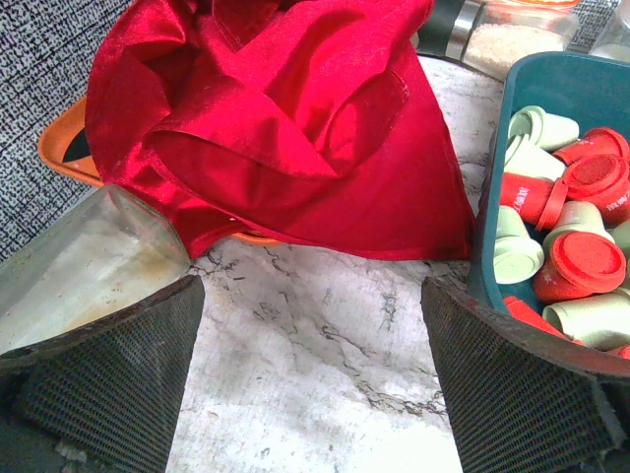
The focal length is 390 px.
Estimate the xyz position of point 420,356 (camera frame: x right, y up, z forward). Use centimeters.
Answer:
(5.9, -6.6, 21.4)

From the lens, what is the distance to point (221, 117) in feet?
0.700

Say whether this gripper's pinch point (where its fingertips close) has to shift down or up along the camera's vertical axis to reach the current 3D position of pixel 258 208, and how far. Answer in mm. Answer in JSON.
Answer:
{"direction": "up", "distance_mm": 37}

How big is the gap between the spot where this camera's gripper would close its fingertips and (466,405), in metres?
0.071

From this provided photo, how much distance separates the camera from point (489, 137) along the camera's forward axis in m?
0.315

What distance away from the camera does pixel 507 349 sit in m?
0.082

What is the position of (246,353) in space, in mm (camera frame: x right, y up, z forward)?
(-38, -64, 212)

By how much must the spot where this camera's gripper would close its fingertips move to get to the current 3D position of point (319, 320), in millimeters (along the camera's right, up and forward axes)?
(9, -30, 74)

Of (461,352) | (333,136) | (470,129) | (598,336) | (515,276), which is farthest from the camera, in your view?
(470,129)

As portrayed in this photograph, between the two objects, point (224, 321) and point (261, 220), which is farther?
point (261, 220)

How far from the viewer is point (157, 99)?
237mm

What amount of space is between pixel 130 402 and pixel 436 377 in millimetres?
163

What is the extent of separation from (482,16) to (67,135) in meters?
0.358

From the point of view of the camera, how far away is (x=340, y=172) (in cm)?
23.9

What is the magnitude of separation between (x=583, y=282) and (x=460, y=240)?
7.3 cm

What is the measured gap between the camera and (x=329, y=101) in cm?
25.8

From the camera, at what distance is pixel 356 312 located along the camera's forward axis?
22.7cm

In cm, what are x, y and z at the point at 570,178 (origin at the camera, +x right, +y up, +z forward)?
(16.8, 3.9, 25.1)

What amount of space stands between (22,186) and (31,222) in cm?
3.1

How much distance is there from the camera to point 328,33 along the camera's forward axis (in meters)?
0.269

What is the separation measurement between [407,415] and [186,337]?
0.413 feet

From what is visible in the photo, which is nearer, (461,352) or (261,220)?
(461,352)

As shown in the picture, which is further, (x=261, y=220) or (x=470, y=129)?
(x=470, y=129)

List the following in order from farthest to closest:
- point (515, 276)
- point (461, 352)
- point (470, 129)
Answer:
point (470, 129) > point (515, 276) > point (461, 352)

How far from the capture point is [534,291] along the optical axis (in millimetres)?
231

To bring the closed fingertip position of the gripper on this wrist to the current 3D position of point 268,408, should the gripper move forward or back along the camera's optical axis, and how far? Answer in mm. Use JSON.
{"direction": "forward", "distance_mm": 47}

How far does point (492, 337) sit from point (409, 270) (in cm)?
15.8
